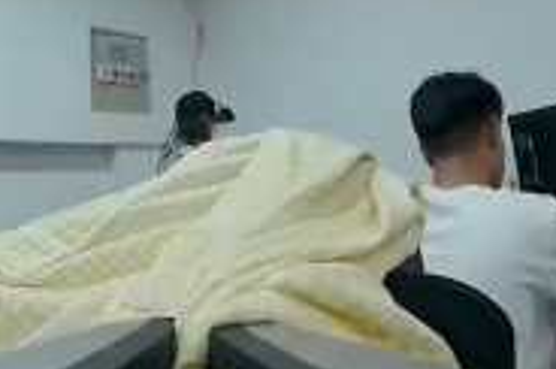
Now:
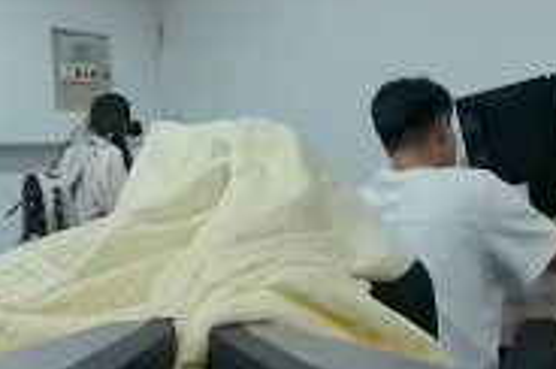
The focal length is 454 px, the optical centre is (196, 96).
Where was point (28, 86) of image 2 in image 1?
[64, 85]
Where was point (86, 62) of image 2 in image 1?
[124, 63]
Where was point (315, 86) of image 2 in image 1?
[359, 93]
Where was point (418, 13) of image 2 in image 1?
[469, 23]
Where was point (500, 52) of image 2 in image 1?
out of view
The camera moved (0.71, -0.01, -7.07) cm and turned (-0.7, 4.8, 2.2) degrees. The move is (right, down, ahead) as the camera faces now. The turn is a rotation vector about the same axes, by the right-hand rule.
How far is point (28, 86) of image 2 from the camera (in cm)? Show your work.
Match in image 1: (64, 85)
Lens distortion: small
With the camera's turn undone = (64, 85) rotated by (0.7, -4.8, -2.2) degrees = (21, 85)
Shift in x = 21 - 28 = -7 px, too small to triangulate
Depth by eye ≈ 278.3 cm
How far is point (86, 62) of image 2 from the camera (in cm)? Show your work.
Match in image 1: (124, 63)
Lens distortion: small
With the camera's turn undone = (124, 63) rotated by (0.7, -4.8, -2.2) degrees = (83, 60)
Shift in x = 83 - 86 = -3 px, too small to triangulate
Depth by eye ≈ 312.1 cm
